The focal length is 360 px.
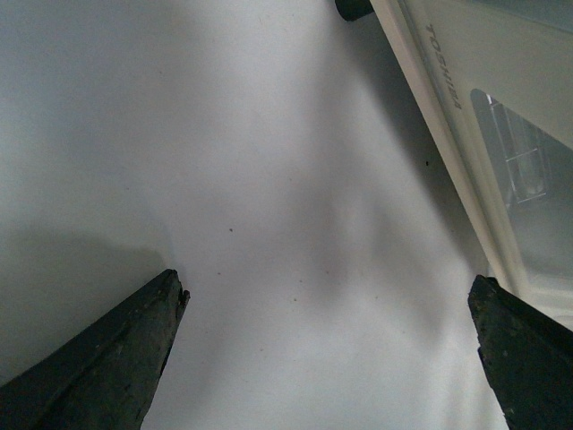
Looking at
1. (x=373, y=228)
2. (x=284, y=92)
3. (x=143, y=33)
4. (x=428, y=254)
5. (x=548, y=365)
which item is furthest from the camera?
(x=428, y=254)

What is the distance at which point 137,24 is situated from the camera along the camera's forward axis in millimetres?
95

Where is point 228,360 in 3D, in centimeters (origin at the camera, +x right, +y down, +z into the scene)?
(-1.9, 4.6, 11.6)

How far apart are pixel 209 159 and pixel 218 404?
0.077 metres

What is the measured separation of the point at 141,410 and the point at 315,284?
3.37 inches

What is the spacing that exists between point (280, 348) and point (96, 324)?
76mm

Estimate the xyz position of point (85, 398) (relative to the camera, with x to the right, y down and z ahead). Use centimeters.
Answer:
(-3.5, 3.1, 6.2)

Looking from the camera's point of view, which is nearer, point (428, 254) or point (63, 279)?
point (63, 279)

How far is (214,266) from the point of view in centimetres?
11.2

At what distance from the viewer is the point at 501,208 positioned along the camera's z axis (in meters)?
0.228

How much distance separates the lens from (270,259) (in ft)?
0.432

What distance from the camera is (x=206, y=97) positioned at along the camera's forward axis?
0.111 metres

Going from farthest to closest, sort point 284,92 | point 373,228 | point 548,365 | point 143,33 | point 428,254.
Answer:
point 428,254 → point 373,228 → point 284,92 → point 143,33 → point 548,365

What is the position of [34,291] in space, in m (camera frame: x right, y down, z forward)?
(-0.055, 0.015, 0.077)

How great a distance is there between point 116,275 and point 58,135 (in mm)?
36

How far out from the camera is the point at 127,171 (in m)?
0.092

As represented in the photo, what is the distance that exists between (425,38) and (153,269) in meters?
0.139

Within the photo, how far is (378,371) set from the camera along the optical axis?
0.637 ft

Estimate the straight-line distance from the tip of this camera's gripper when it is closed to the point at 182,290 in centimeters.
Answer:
4.0

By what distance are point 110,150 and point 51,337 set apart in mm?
46

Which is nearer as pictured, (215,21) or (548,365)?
(548,365)

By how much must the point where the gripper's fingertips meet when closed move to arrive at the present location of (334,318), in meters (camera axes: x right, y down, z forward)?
(0.012, 0.026, 0.060)

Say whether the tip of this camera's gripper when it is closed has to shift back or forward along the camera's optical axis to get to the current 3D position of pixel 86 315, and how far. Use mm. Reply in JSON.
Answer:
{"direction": "back", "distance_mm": 18}

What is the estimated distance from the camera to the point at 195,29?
108 mm

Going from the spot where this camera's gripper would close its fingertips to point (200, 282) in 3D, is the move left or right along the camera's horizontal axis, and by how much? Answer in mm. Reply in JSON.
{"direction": "left", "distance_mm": 36}

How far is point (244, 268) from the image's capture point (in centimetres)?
12.2
